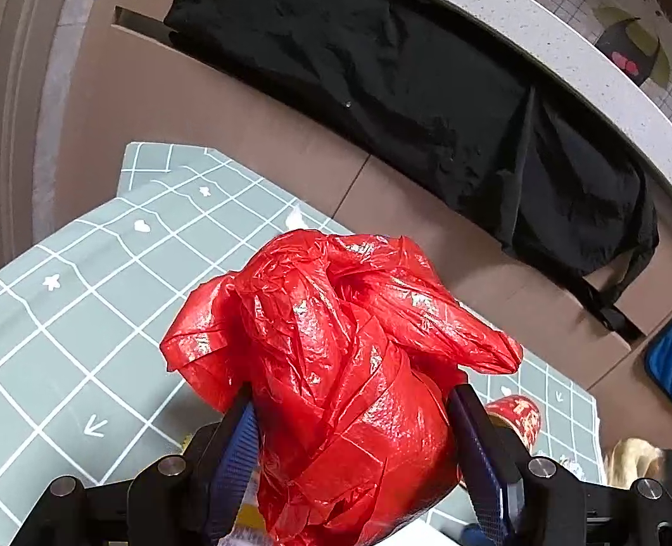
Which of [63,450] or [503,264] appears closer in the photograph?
[63,450]

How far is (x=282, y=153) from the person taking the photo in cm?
44.8

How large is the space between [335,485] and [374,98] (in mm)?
370

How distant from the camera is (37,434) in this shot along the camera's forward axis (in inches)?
5.89

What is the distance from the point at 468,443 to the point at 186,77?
50.8cm

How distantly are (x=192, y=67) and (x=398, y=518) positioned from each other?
0.51m

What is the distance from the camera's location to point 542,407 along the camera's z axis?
0.39m

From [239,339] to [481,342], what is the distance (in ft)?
0.23

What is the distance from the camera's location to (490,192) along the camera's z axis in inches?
14.62

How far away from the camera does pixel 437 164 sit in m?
0.39

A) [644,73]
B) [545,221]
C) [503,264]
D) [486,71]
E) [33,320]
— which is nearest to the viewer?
[33,320]

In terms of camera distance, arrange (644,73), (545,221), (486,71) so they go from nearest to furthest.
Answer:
(486,71), (545,221), (644,73)

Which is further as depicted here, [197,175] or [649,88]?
[649,88]

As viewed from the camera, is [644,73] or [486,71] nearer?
[486,71]

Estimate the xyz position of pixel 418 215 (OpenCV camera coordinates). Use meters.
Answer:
(0.095, -0.066, 0.437)

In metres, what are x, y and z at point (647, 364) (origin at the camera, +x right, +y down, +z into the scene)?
(0.438, 0.126, 0.408)

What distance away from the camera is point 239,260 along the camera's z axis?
0.34m

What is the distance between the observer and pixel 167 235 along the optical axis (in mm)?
313

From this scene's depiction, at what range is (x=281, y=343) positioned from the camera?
0.293ft

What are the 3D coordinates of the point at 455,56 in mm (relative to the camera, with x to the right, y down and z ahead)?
(115, -217, 332)

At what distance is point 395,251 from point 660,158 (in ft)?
1.26

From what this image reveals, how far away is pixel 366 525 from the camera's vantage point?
8.8cm

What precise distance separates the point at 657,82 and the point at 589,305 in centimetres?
75.6
